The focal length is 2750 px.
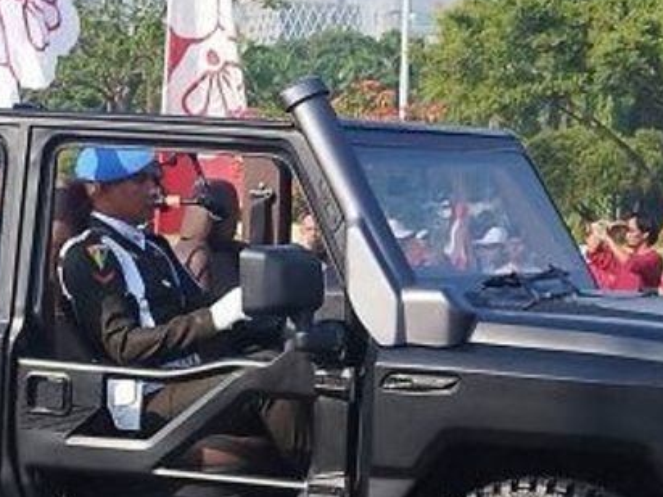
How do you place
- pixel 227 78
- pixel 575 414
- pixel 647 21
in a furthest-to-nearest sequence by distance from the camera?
pixel 647 21 > pixel 227 78 > pixel 575 414

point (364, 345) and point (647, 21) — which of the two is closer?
point (364, 345)

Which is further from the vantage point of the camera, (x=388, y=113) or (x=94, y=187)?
(x=388, y=113)

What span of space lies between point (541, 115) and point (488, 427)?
2522 inches

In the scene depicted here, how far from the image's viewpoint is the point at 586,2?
67.8 metres

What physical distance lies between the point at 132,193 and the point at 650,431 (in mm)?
1875

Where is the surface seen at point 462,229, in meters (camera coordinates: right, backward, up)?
(0.41, -8.57, 0.06)

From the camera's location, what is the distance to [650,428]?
773 centimetres

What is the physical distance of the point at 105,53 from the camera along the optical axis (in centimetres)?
7104

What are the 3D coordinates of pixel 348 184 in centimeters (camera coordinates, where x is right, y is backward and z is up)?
(5, -815, 19)

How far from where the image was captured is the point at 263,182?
28.7 feet

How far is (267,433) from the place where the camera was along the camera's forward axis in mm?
8195

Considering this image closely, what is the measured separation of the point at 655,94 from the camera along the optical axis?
67.6 meters

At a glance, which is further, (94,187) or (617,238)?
(617,238)

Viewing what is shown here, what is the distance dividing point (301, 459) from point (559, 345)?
0.87 meters

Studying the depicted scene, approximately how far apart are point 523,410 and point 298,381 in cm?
69

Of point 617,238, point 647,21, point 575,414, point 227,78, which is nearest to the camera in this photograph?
point 575,414

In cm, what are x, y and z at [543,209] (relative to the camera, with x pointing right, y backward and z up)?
(70, -918, 13)

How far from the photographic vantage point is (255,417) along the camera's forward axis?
8.18 metres

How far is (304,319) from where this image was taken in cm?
808

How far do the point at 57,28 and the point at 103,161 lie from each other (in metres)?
16.4

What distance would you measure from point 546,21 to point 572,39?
822mm

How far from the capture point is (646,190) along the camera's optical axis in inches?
2797
